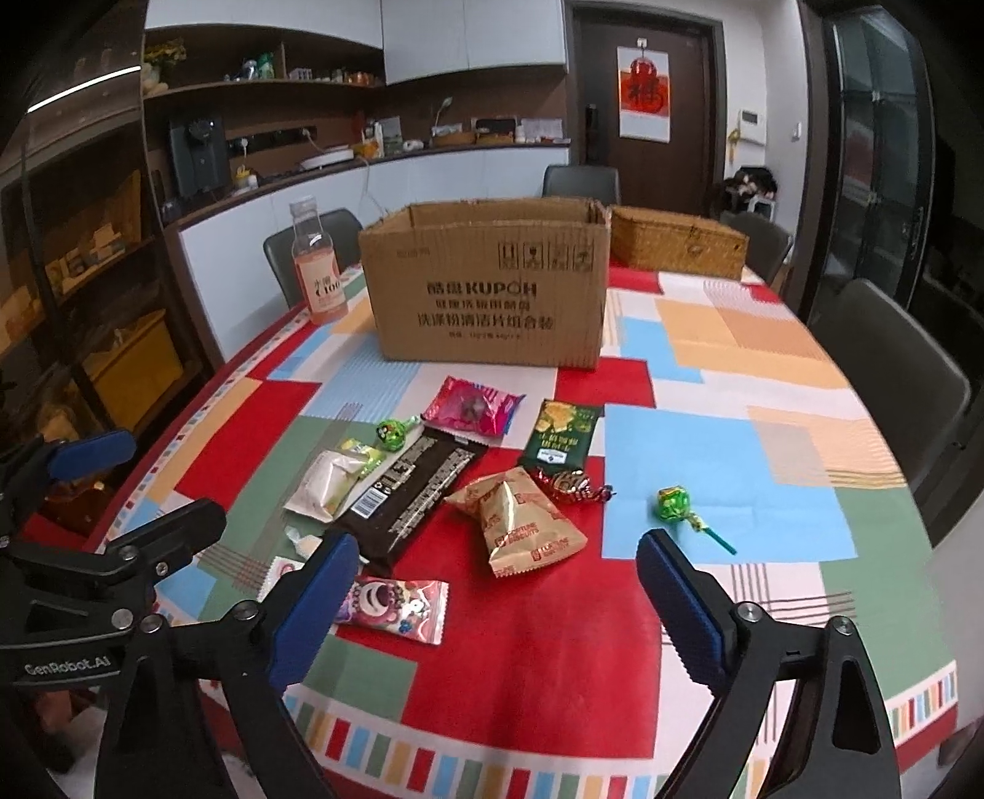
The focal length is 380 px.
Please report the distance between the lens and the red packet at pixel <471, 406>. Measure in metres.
0.312 metres
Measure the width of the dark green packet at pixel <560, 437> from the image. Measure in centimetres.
4.6 centimetres
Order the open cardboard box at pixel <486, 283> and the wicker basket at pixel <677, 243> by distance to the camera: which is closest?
the open cardboard box
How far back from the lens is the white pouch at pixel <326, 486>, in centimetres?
25.3 centimetres
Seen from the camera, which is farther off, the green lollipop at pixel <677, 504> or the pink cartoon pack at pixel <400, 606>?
the green lollipop
